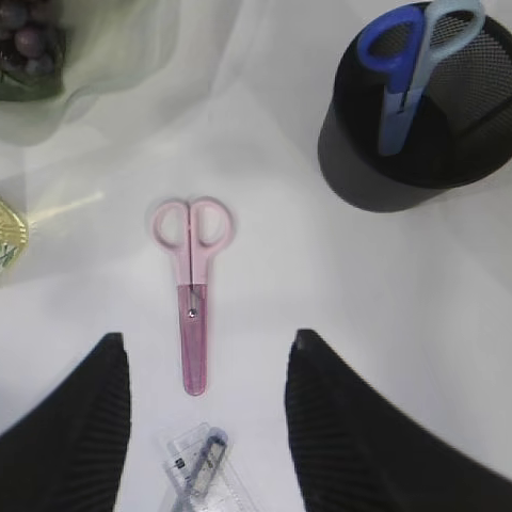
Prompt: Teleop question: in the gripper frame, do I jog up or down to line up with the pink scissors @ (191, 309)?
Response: down

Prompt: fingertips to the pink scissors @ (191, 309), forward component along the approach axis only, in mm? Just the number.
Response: 182

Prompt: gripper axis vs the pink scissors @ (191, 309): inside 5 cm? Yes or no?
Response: no

